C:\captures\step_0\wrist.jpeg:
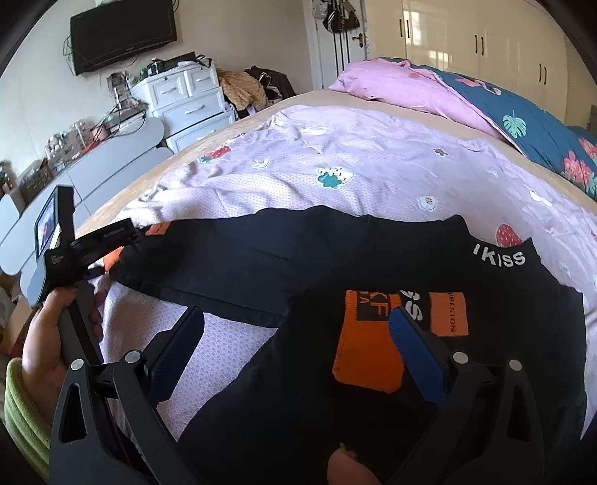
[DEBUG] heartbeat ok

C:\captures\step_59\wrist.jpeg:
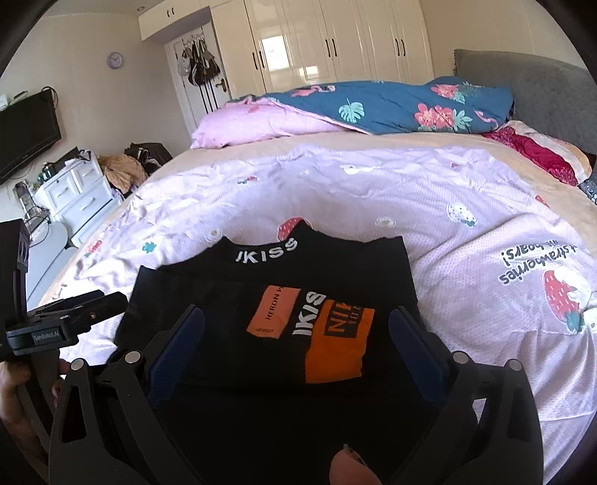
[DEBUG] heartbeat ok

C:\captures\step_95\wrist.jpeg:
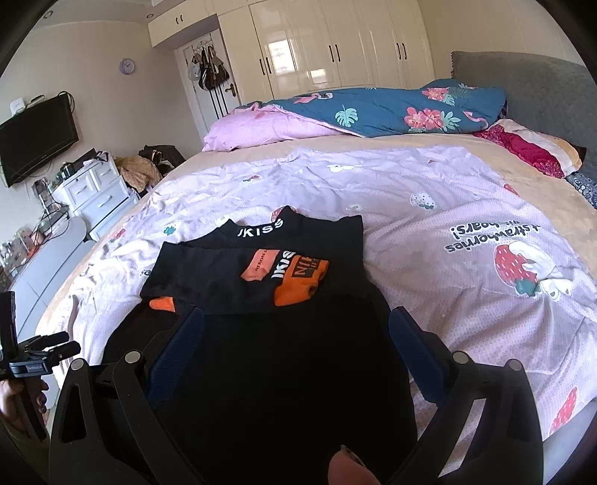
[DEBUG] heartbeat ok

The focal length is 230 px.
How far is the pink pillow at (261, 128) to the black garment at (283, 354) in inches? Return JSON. {"estimate_in": 48.0}
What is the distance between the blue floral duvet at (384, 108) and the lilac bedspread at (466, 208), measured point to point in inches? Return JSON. {"estimate_in": 29.8}
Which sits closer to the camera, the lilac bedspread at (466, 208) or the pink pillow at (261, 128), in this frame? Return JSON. {"estimate": "lilac bedspread"}
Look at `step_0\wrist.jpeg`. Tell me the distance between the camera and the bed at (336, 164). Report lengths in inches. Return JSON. {"estimate_in": 15.1}
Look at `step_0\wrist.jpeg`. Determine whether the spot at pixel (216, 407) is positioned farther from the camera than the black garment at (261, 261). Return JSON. {"estimate": false}
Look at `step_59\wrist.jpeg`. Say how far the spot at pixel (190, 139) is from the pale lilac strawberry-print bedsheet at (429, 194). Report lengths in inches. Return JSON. {"estimate_in": 140.7}
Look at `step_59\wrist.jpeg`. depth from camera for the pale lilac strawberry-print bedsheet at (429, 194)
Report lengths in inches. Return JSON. {"estimate_in": 15.2}
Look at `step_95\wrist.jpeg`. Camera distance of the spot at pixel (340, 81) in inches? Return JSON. {"estimate_in": 82.4}
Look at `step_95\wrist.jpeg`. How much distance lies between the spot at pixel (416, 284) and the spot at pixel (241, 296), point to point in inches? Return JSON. {"estimate_in": 9.4}
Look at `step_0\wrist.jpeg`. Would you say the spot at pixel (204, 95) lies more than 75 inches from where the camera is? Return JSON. {"estimate": false}
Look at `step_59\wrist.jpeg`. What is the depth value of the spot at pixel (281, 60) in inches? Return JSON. {"estimate_in": 74.5}
